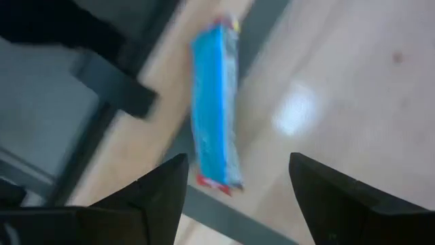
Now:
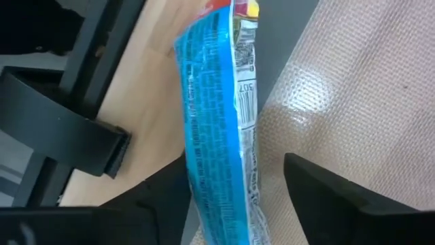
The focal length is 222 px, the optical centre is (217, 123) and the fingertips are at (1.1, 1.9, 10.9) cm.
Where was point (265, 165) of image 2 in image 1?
[239, 119]
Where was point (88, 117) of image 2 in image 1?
[131, 77]
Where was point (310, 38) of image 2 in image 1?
[271, 43]
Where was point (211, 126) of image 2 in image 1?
[208, 90]
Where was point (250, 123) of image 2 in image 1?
[231, 86]
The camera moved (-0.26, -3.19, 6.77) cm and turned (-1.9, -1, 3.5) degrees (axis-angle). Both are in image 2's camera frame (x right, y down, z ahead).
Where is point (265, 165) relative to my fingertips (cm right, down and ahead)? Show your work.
In image 1: (239, 119)
Lens distortion: small
Corrected for the turn = (239, 119) rotated by (1.9, 1, -3.5) degrees = (242, 110)
Disparity in y = 110 - 165 = -55 px
Pixels from centre = 110 - 123 = -13 px
Depth = (focal length × move down - pixels from centre × move ahead) / disparity = (222 × (-3.19) - (-13) × 6.77) / (-55) = (-708.18 - (-88.01)) / (-55) = -620.17 / (-55) = 11.3 cm
Right of the camera = (x - centre x) × depth / focal length = (265 - 217) × 11.3 / 222 = 2.4 cm
Down from the camera = (y - centre y) × depth / focal length = (165 - 123) × 11.3 / 222 = 2.1 cm
Offset = (right, down, depth) - fingertips = (2.4, 2.1, 11.3) - (1.1, 1.9, 10.9) = (1.3, 0.2, 0.4) cm
Would closing now pinch that exact spot? yes
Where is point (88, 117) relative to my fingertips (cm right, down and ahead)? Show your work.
In image 1: (131, 77)
Lens distortion: small
Corrected for the turn = (131, 77) rotated by (1.9, 1, -3.5) degrees = (132, 75)
Disparity in x = 132 - 88 = 44 px
Pixels from centre = 132 - 217 = -85 px
Depth = (focal length × move right - pixels from centre × move ahead) / disparity = (222 × (-0.26) - (-85) × 6.77) / 44 = (-57.72 - (-575.45)) / 44 = 517.73 / 44 = 11.8 cm
Right of the camera = (x - centre x) × depth / focal length = (88 - 217) × 11.8 / 222 = -6.9 cm
Down from the camera = (y - centre y) × depth / focal length = (117 - 123) × 11.8 / 222 = -0.3 cm
Offset = (right, down, depth) - fingertips = (-6.9, -0.3, 11.8) - (1.1, 1.9, 10.9) = (-8.0, -2.2, 0.9) cm
Would closing now pinch that exact spot? no
